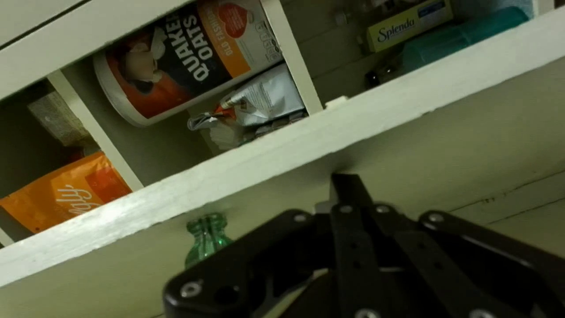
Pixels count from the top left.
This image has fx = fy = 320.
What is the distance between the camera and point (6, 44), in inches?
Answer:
~14.5 inches
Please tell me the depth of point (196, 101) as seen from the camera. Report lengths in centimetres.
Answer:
~47.0 centimetres
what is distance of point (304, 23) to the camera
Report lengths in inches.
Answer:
~25.9 inches
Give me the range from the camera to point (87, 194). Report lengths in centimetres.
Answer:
~49.2 centimetres
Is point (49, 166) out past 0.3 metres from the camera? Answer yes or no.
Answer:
yes
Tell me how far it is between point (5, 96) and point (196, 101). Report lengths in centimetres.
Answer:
~22.5 centimetres
